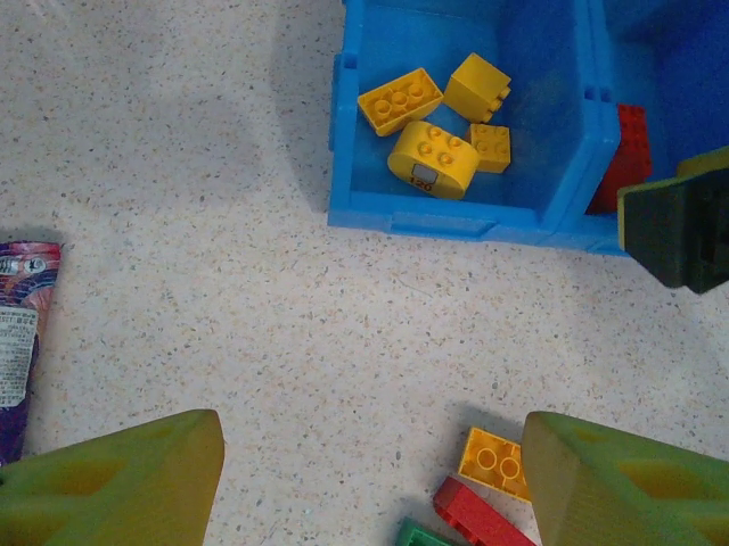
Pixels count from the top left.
Operator: As the frame is displayed, does the yellow brick at (436, 162) sit down or up from the purple packet?
Robot: Up.
Operator: The purple packet: which way does the yellow brick at (436, 162) have to move to get there, right or left?
Robot: Left.
